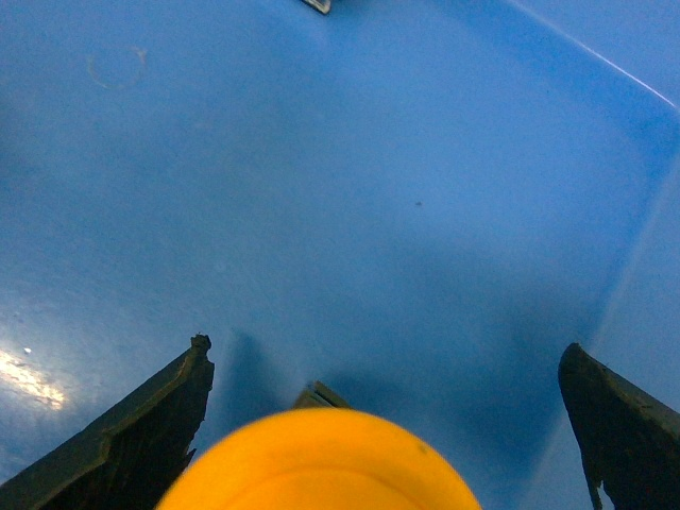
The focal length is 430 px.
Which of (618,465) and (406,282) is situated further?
(406,282)

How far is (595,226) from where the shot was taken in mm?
133

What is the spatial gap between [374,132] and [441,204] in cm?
3.0

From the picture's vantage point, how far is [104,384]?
104mm

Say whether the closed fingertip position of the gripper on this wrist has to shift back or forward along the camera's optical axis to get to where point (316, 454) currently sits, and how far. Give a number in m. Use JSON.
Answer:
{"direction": "back", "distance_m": 0.038}

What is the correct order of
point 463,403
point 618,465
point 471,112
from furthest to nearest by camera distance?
point 471,112, point 463,403, point 618,465

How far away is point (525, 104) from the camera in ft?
0.460

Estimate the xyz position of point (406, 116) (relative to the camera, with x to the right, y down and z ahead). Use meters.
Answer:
(0.018, -0.047, 0.133)

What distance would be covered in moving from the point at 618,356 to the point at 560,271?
2.9cm

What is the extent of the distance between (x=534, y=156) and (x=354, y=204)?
62 millimetres

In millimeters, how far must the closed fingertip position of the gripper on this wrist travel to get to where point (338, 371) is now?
17

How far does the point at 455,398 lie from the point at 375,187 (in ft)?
0.210

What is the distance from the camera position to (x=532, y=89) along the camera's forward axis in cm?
14.2

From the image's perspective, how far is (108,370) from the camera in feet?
0.346

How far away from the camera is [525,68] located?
0.143 meters

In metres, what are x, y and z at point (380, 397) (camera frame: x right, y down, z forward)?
(0.009, 0.035, 0.113)

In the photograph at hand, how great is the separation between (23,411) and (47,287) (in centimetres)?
3.0

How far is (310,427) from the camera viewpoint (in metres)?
0.067

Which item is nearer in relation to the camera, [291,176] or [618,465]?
[618,465]

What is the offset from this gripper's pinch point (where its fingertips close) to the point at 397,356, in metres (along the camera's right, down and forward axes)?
(0.005, 0.001, 0.015)

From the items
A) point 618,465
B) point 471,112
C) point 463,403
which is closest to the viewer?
point 618,465

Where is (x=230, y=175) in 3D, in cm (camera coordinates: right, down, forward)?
(-3.4, -2.6, 12.2)

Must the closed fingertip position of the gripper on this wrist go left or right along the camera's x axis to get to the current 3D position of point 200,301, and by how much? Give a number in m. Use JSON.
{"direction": "left", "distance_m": 0.048}

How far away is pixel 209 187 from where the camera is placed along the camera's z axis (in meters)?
0.120

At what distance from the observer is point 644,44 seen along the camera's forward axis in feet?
0.459
